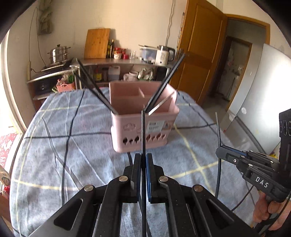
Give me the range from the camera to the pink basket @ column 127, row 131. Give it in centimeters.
Around 23.2 cm

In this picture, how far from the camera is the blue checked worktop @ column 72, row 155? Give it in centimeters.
Around 22.9 cm

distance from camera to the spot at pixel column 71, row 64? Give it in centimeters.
Around 88.6 cm

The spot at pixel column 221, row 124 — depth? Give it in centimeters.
Around 182.8 cm

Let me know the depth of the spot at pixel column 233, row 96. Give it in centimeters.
Around 204.1 cm

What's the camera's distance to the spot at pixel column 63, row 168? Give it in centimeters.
Around 19.8 cm

